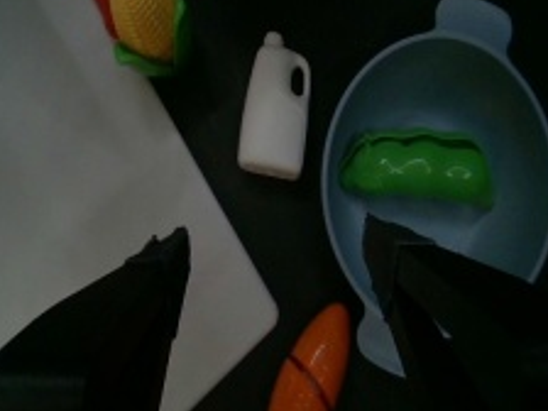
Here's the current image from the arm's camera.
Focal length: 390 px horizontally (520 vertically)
(1) The white bottle at (272,133) less wide than 8 cm? Return a boolean.
Solution: True
(2) How far back from the lens is the white cutting board at (62,162) in centimetres?
Solution: Around 28.5 cm.
(3) Can you tell how far the white bottle at (272,133) is from the camera in centimetres?
Solution: Around 24.4 cm.
